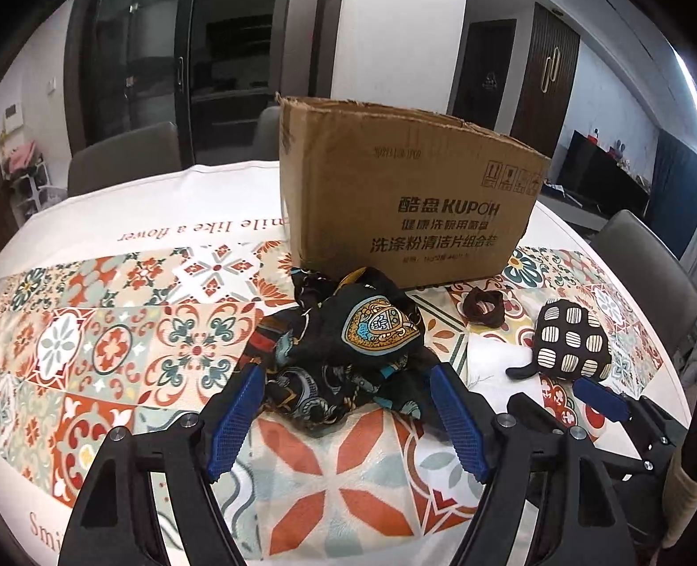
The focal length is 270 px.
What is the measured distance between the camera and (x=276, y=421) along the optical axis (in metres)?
0.15

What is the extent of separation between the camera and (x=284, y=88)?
45.81 inches

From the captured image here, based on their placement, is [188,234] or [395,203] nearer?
[395,203]

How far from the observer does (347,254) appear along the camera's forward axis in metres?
0.20

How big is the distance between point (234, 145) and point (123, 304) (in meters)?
3.25

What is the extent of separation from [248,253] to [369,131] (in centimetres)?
18.5

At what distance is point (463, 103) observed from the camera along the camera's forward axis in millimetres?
2592

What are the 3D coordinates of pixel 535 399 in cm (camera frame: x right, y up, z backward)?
(15.4, -9.4, -17.0)

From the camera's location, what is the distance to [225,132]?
8.604 feet

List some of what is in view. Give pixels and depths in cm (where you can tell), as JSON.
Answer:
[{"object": "tiled floral cloth", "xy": [129, 348], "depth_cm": 16.9}, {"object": "cardboard box", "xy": [403, 198], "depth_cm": 17.8}, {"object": "crumpled dark patterned scarf", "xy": [350, 353], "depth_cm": 13.5}, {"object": "folded white cloth", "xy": [491, 361], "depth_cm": 19.6}, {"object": "small brown scrunchie", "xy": [483, 306]}]

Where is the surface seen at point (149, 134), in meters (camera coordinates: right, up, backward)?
(-0.450, 0.345, -0.426)

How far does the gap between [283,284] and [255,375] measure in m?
0.15

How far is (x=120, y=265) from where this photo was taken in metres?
0.24

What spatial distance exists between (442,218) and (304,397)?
0.16 meters

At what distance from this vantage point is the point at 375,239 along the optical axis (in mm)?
196

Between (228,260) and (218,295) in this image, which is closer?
(218,295)

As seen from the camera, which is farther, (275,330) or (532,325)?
(532,325)

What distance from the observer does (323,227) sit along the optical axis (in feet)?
0.58
